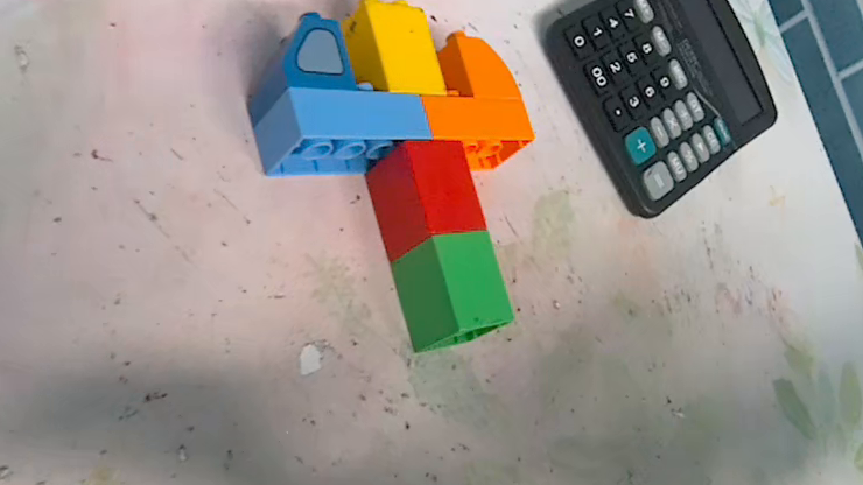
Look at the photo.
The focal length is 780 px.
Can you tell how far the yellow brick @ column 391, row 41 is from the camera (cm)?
The distance from the camera to the yellow brick @ column 391, row 41 is 32.4 cm.

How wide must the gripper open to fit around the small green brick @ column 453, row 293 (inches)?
To grasp the small green brick @ column 453, row 293, the gripper must open about 1.7 in.

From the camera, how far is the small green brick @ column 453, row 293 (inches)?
From the lens, the small green brick @ column 453, row 293 is about 12.2 in away.

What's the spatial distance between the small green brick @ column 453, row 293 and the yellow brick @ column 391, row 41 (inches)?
The distance separating the small green brick @ column 453, row 293 and the yellow brick @ column 391, row 41 is roughly 4.0 in.

